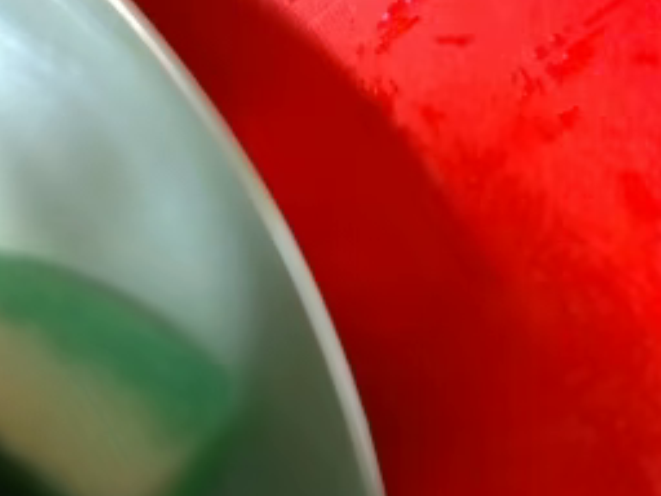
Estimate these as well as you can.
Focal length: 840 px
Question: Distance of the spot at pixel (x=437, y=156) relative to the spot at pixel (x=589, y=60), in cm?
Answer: 1.8 cm

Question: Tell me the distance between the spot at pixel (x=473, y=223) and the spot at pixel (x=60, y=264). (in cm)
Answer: 4.7 cm

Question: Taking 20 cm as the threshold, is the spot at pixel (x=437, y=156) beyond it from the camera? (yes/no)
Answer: No

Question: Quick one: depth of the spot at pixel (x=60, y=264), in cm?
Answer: 9.9 cm

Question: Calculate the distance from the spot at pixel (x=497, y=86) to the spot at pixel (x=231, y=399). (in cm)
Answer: 4.4 cm

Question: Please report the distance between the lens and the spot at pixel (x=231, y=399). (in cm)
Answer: 9.4 cm

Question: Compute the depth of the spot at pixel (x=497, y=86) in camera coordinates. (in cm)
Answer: 8.7 cm

